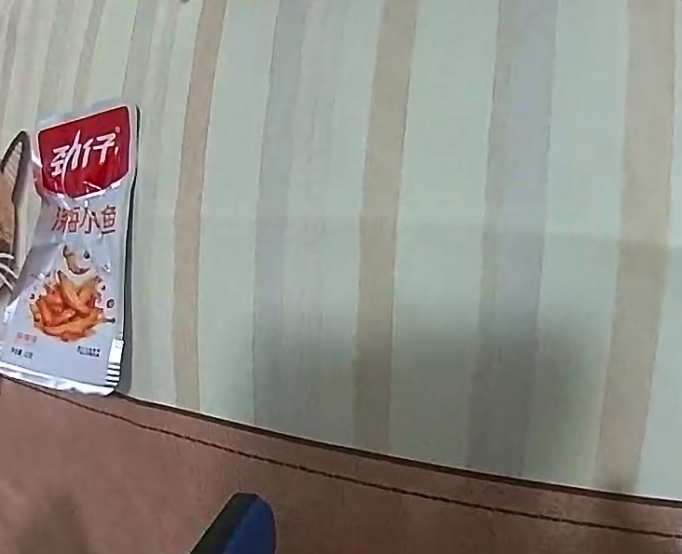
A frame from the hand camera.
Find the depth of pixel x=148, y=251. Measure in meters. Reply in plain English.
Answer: I'd say 0.245 m.
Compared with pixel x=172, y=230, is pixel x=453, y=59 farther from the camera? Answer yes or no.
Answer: No.
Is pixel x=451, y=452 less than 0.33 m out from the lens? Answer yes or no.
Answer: Yes.
